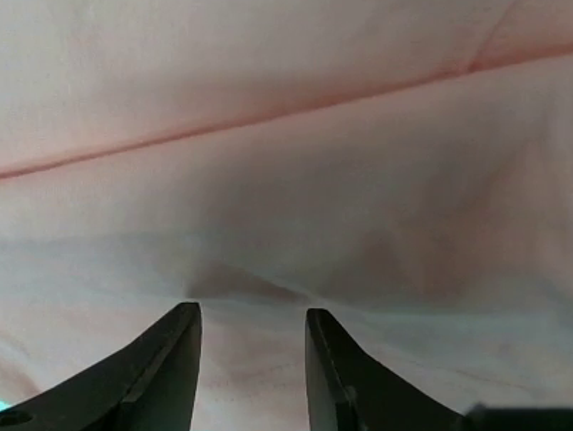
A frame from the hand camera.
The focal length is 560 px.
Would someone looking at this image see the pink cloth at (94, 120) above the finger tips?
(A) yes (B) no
(A) yes
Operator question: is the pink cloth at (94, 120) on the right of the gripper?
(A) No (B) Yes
(A) No
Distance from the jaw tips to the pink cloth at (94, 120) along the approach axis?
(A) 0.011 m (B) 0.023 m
(B) 0.023 m
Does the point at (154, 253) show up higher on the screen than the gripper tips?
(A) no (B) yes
(B) yes
